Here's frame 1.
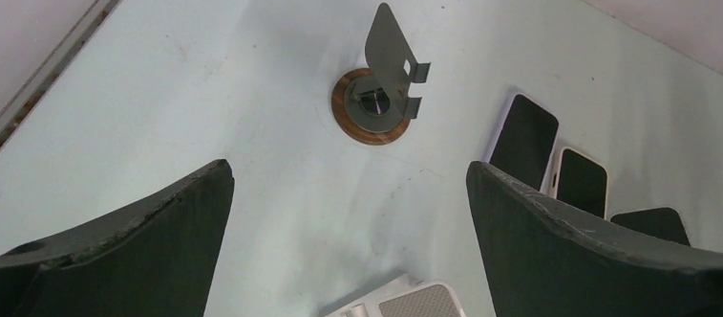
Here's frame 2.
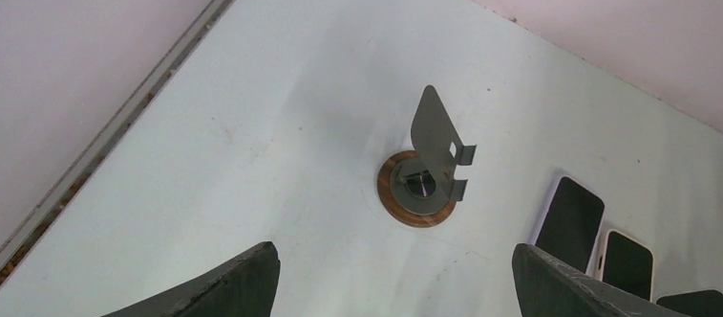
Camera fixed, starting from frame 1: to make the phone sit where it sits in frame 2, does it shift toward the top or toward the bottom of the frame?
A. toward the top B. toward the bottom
B.
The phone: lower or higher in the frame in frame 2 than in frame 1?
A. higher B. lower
B.
